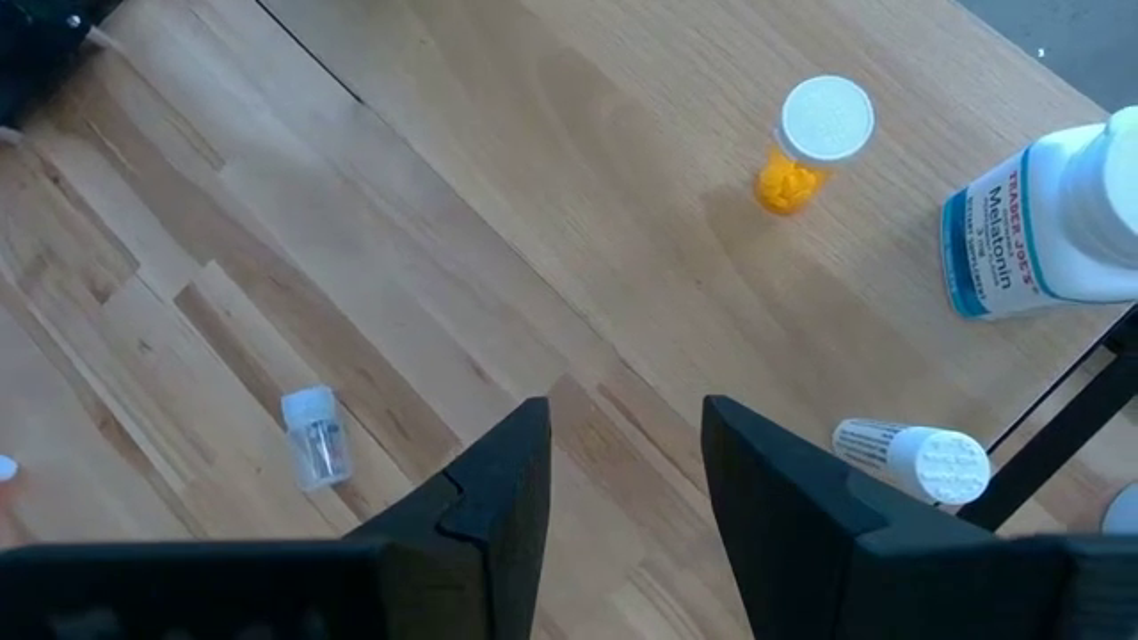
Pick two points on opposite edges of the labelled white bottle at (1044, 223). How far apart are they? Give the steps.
True size ≈ 4.7 cm
Edges: (1034, 143), (1055, 306)
Size in pixels = √((1055 − 1034)² + (306 − 143)²) = 164 px
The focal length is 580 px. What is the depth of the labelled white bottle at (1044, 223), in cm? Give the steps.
Depth = focal length × true size ÷ size in pixels = 580 × 4.7 ÷ 164 = 16.6 cm
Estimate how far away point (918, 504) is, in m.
0.065
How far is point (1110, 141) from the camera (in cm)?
13.8
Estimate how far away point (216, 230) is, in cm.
42.4
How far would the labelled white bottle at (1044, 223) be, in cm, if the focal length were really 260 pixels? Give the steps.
Depth = focal length × true size ÷ size in pixels = 260 × 4.7 ÷ 164 = 7.5 cm
